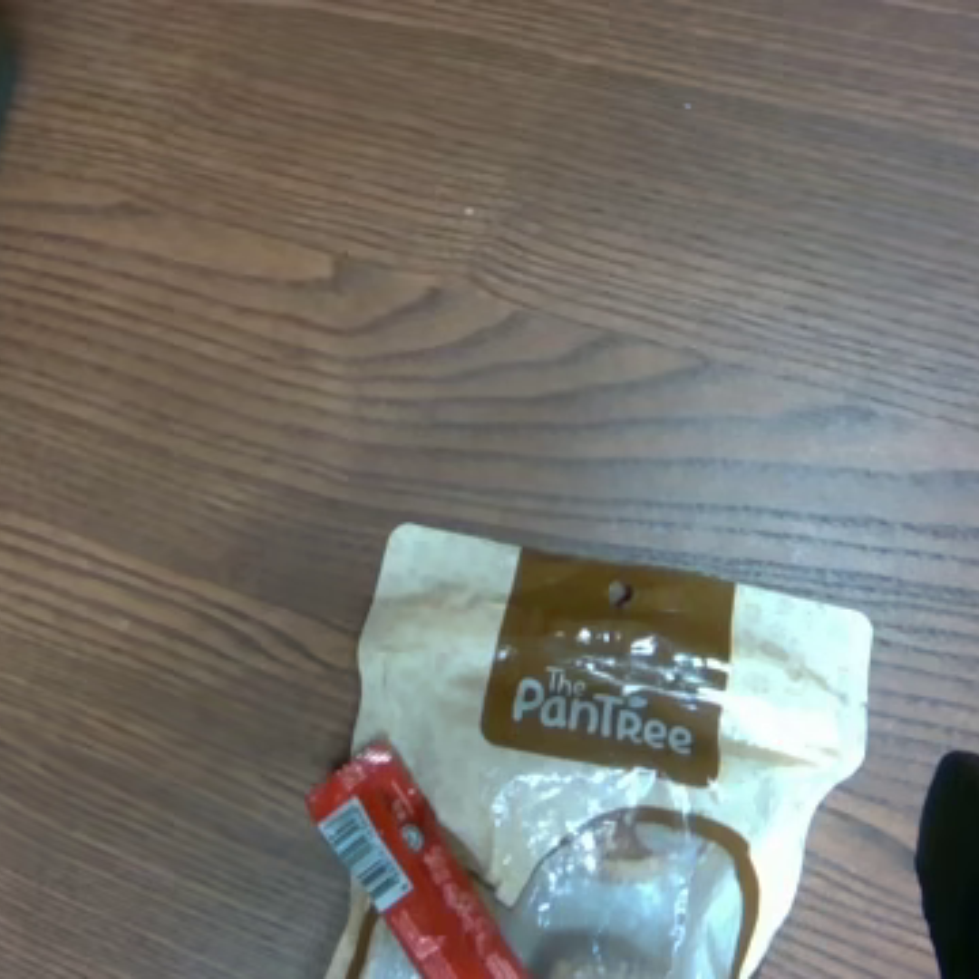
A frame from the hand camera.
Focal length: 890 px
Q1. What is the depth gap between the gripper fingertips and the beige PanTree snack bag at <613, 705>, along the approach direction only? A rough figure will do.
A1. 15 cm

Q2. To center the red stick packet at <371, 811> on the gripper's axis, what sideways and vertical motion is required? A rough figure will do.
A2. Left 2 cm / down 14 cm

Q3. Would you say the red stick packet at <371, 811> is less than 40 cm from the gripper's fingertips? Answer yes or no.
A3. Yes

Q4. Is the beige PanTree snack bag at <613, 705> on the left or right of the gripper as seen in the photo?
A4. Right

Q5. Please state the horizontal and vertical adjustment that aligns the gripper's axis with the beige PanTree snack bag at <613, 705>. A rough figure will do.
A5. Right 6 cm / down 11 cm

